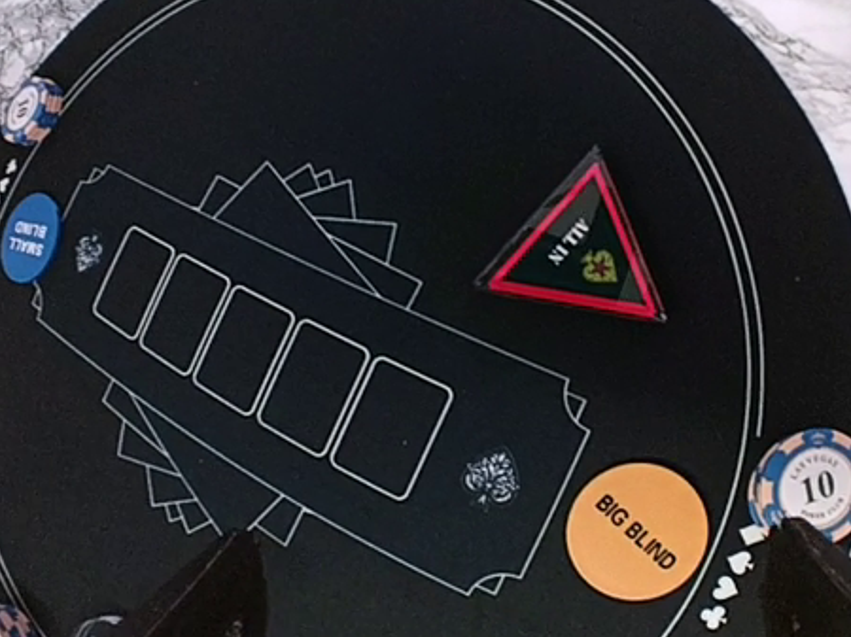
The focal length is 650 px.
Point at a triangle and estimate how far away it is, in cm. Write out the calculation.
Pixel: (573, 256)
Edges: (488, 290), (632, 233)
Span in the image = sqrt((632 - 488)^2 + (290 - 233)^2) = 155 px
Actual span ≈ 5.6 cm
Distance = focal length * actual span / span in the image = 650 * 5.6 / 155 = 23.5 cm
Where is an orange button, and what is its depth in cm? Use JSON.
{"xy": [636, 520], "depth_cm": 20.7}
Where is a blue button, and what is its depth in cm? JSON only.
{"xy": [31, 231], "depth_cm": 27.9}
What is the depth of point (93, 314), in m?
0.263
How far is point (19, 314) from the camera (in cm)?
27.0
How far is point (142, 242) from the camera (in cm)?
26.9
